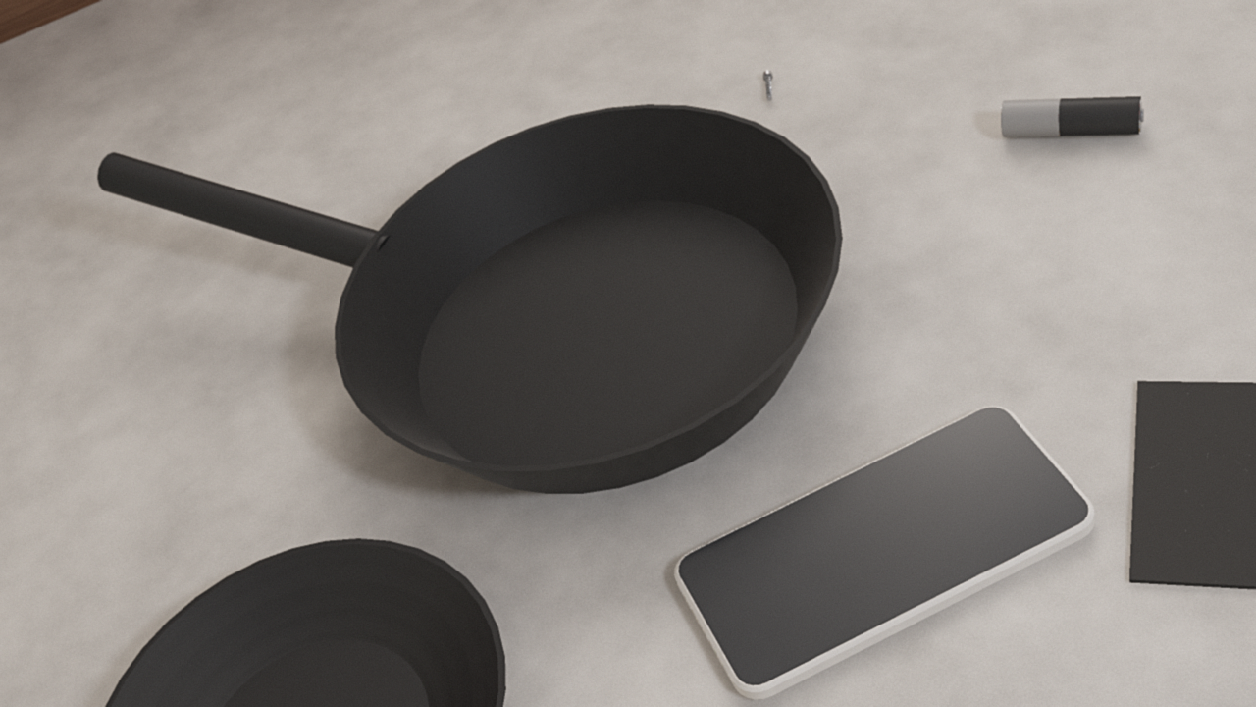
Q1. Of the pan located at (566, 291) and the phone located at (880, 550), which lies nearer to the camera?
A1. the phone

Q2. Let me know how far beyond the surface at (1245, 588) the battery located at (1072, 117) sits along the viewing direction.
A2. 7.2 inches

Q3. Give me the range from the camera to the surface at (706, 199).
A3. 31.5 inches

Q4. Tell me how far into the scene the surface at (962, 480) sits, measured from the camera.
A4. 25.1 inches

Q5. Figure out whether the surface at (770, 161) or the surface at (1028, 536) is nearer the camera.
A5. the surface at (1028, 536)

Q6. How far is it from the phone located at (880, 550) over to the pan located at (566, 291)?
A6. 9.1 inches

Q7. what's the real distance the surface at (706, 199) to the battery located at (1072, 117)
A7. 7.1 inches

